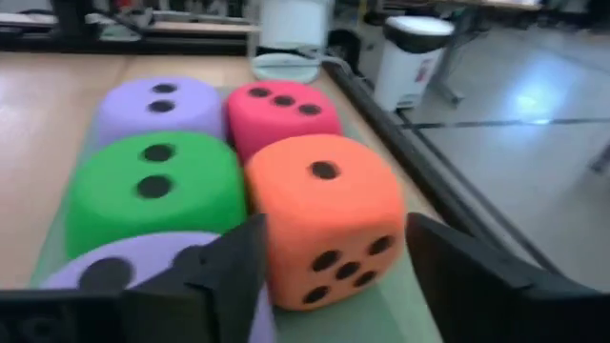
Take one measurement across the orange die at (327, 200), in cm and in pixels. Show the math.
Actual span ≈ 9.8 cm
Endpoints: (314, 136), (348, 295)
Apparent span = √((348 − 314)² + (295 − 136)²) = 163 px
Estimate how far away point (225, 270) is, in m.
0.067
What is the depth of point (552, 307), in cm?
5.0
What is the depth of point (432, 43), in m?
1.888
